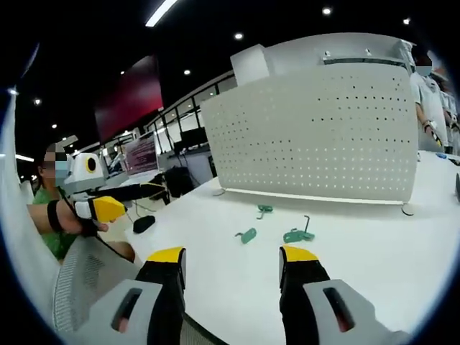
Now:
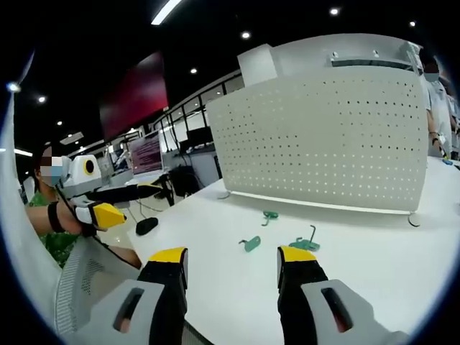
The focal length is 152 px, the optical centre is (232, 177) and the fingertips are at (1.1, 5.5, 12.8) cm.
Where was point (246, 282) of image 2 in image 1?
[244, 274]
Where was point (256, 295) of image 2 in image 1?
[255, 286]
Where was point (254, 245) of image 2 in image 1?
[250, 237]
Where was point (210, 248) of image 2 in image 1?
[207, 242]
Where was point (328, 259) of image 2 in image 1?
[323, 250]
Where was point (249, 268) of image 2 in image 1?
[246, 261]
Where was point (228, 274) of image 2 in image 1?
[225, 267]
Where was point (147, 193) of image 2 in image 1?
[145, 192]
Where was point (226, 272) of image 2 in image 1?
[224, 264]
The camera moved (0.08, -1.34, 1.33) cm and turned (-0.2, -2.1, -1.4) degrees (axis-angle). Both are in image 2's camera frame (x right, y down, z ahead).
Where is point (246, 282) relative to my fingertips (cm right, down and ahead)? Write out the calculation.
In image 1: (244, 274)
Lens distortion: too large to triangulate
Depth by eye ≈ 22.7 cm
Right of the camera ≈ 2.6 cm
Down from the camera ≈ 19.0 cm
From the fingertips = (right, down, depth) - fingertips = (2.6, 19.0, 22.7) - (1.1, 5.5, 12.8) = (1.5, 13.5, 9.9) cm
Would the fingertips close on that exact spot? no
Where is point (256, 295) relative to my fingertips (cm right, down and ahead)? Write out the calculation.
In image 1: (255, 286)
Lens distortion: too large to triangulate
Depth by eye ≈ 19.7 cm
Right of the camera ≈ 4.1 cm
Down from the camera ≈ 19.7 cm
From the fingertips = (right, down, depth) - fingertips = (4.1, 19.7, 19.7) - (1.1, 5.5, 12.8) = (3.0, 14.2, 6.9) cm
Would the fingertips close on that exact spot? no
